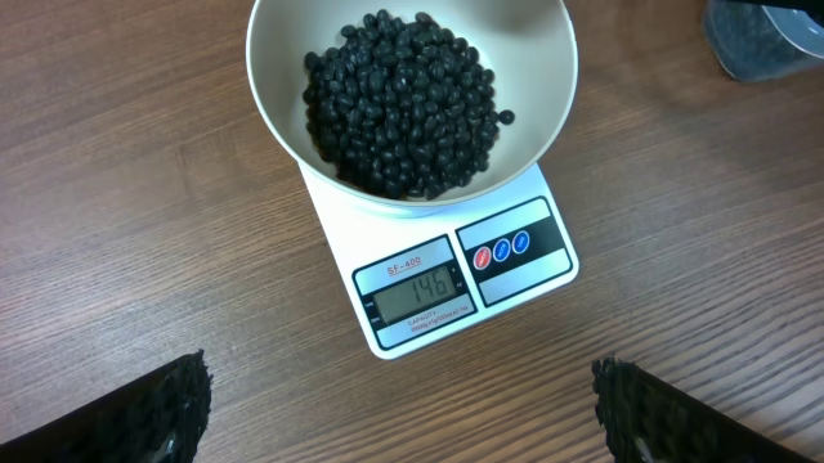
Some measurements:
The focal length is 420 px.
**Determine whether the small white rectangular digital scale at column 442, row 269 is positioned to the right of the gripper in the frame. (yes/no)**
yes

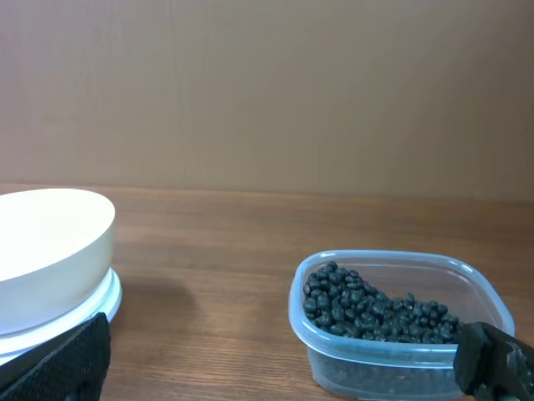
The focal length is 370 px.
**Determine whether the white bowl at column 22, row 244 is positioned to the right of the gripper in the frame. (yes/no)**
no

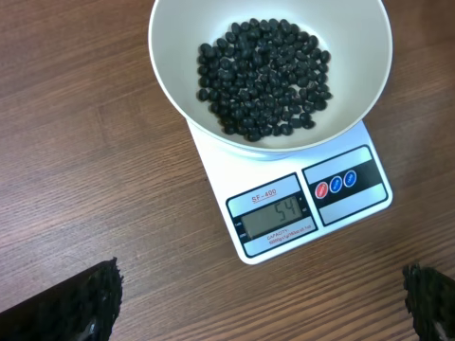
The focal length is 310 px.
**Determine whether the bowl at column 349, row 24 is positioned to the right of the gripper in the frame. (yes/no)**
yes

